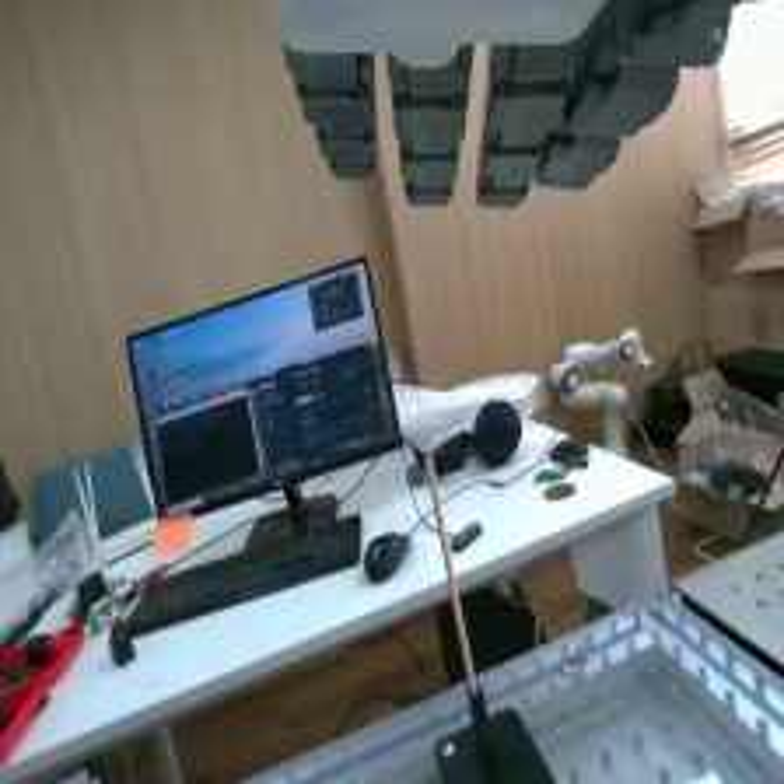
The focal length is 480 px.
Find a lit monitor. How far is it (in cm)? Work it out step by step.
Location: (267, 386)
Endpoints: (143, 426), (384, 354)
Span in pixels = sqrt((384 - 143)^2 + (426 - 354)^2) = 252 px
True span: about 54.4 cm
Depth = focal length * true span / span in pixels = 480 * 54.4 / 252 = 103.6 cm
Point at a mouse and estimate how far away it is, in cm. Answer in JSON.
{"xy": [386, 558], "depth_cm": 77.9}
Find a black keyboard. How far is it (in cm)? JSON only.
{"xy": [243, 575], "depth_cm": 89.8}
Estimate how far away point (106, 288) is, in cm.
258.8
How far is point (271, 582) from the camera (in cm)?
84.7
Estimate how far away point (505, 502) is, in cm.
89.3
